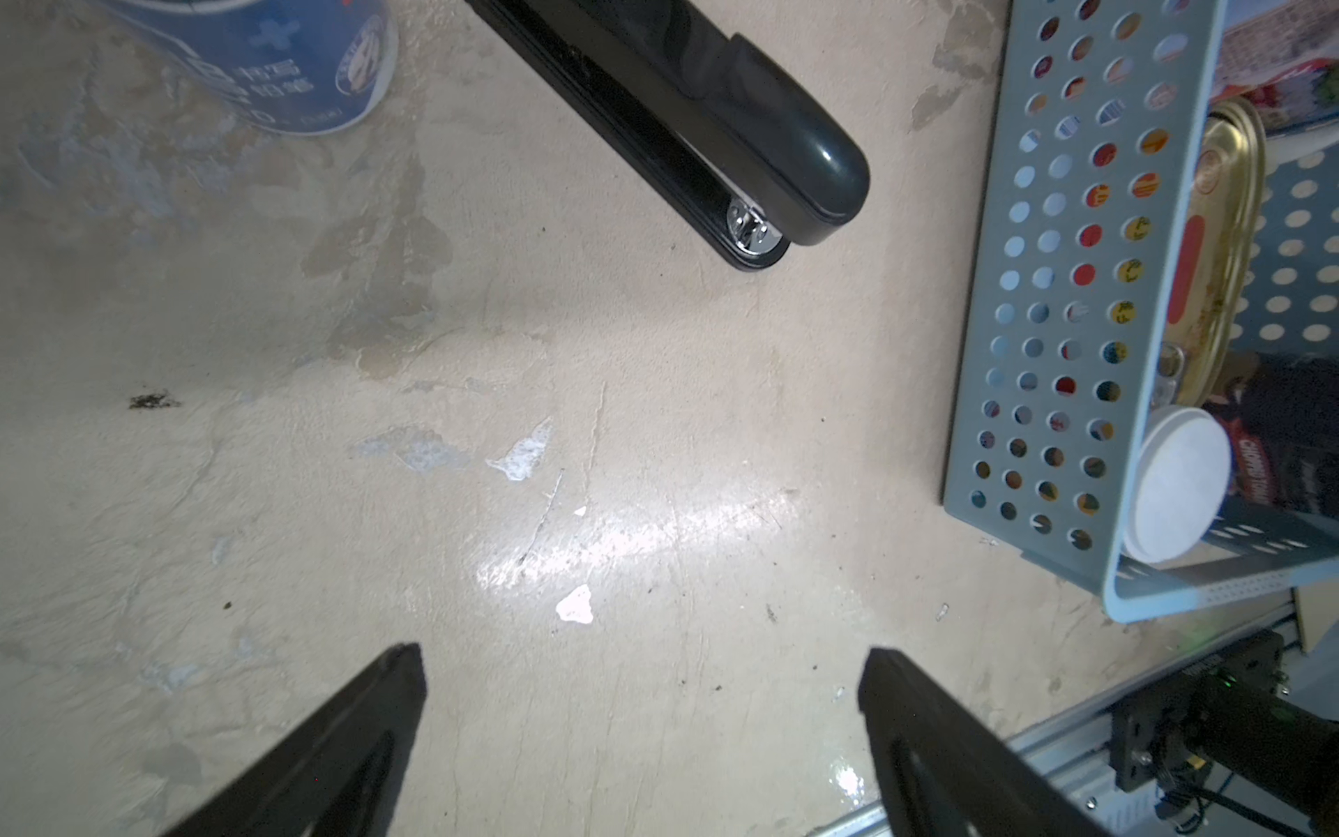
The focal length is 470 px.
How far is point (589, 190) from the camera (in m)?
0.186
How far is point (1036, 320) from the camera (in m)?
0.219
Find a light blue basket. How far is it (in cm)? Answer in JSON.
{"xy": [1062, 326], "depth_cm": 20.5}
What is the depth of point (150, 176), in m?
0.146
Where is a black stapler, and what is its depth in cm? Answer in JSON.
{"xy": [704, 114], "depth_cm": 14.4}
